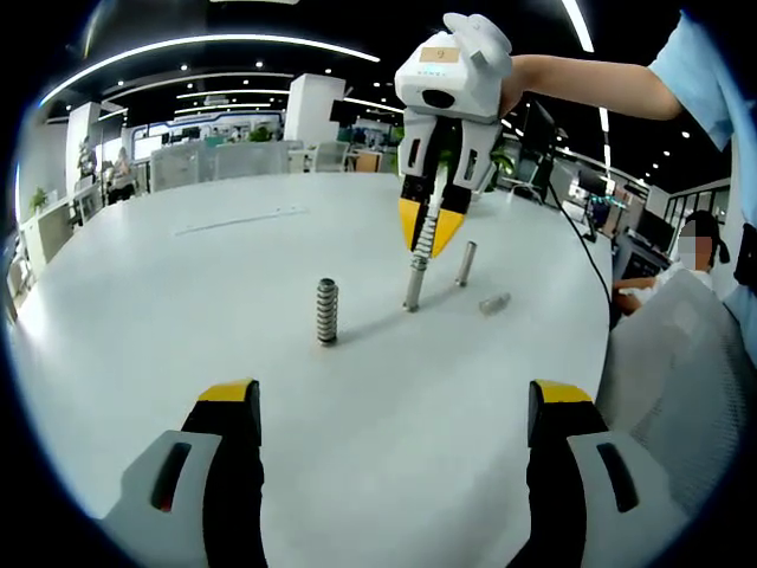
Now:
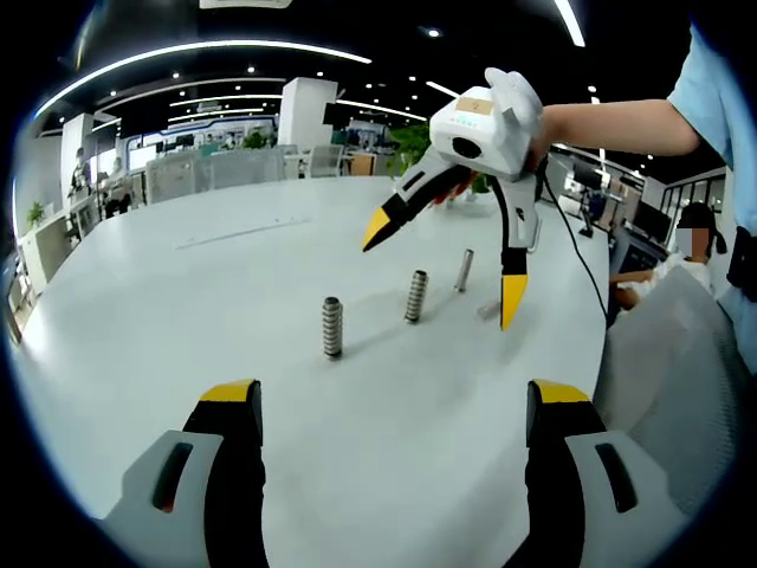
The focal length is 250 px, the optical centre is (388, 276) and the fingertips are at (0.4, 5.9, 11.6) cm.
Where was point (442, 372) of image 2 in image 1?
[441, 364]
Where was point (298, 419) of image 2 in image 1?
[293, 410]
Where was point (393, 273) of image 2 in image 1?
[394, 264]
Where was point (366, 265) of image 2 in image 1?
[366, 255]
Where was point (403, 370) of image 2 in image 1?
[401, 361]
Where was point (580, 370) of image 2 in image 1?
[582, 372]
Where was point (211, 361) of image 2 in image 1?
[205, 348]
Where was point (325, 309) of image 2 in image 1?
[320, 290]
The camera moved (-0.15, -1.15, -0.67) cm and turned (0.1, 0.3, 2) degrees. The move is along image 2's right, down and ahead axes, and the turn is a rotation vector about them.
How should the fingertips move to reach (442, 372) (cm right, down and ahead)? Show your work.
Match in image 1: (441, 364)
Lens distortion: small
Without the rotation = (441, 364) rotated by (-0.1, -0.3, -2) degrees = (443, 363)
Disparity in y = 363 - 372 = -9 px, too small to triangulate
Depth by eye: about 20.7 cm
Right of the camera: about 4.8 cm
Down from the camera: about 8.5 cm
From the fingertips = (right, down, depth) - fingertips = (4.8, 8.5, 20.7) - (0.4, 5.9, 11.6) = (4.4, 2.6, 9.1) cm
Between the fingers? no
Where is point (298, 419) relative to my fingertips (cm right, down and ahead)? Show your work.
Match in image 1: (293, 410)
Lens distortion: too large to triangulate
Depth by eye: about 15.0 cm
Right of the camera: about -6.5 cm
Down from the camera: about 10.3 cm
From the fingertips = (right, down, depth) - fingertips = (-6.5, 10.3, 15.0) - (0.4, 5.9, 11.6) = (-6.9, 4.4, 3.4) cm
Between the fingers? no
